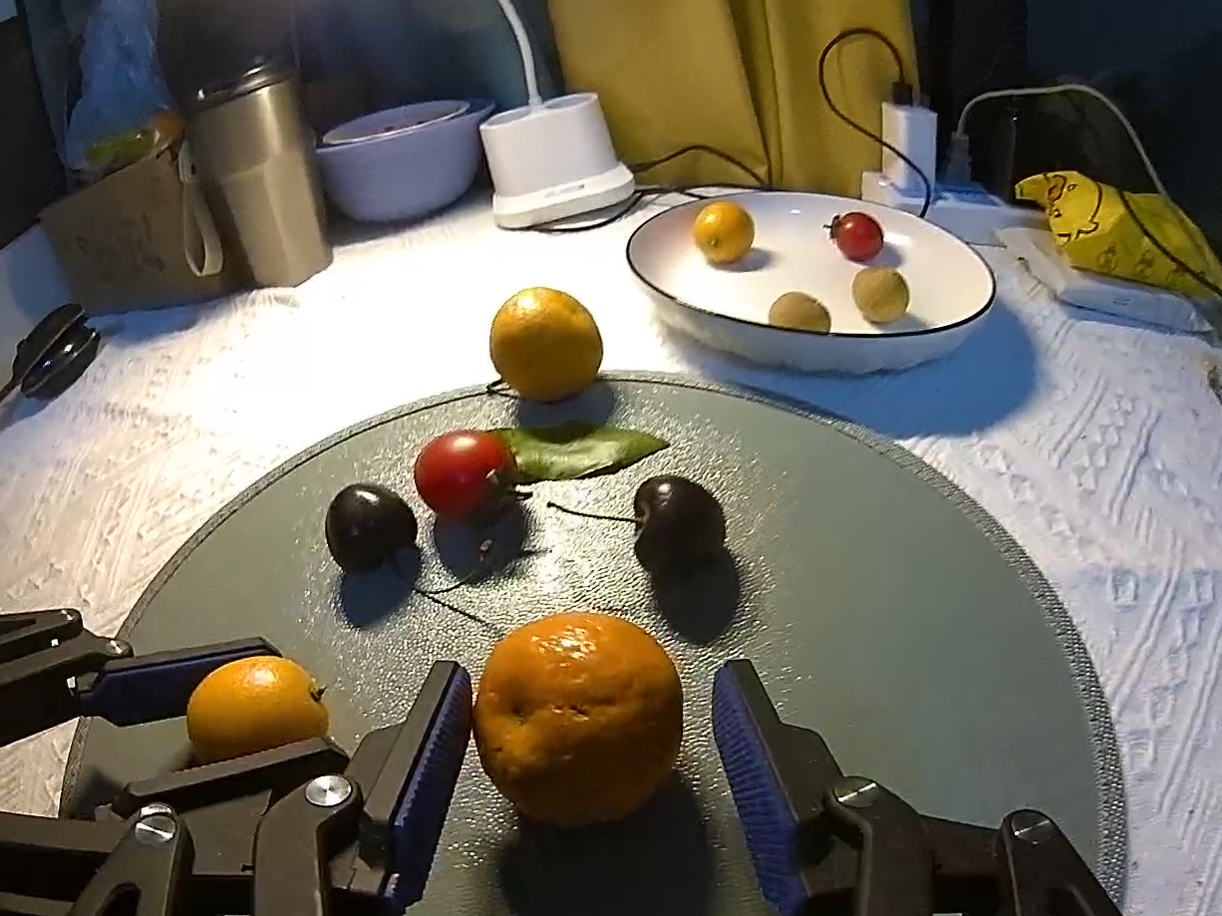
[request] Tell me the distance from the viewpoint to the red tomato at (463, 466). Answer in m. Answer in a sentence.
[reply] From the viewpoint of this photo, the red tomato at (463, 466) is 0.180 m away.
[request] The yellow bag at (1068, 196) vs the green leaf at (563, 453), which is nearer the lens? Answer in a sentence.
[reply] Measured from the camera, the closer of the yellow bag at (1068, 196) and the green leaf at (563, 453) is the green leaf.
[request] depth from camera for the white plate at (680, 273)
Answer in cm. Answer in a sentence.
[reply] The distance from the camera to the white plate at (680, 273) is 29.4 cm.
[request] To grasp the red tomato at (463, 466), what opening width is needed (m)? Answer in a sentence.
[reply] From the image, the width of the red tomato at (463, 466) is estimated at 0.031 m.
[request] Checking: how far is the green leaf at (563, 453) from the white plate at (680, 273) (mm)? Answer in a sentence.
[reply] The green leaf at (563, 453) and the white plate at (680, 273) are 141 mm apart.
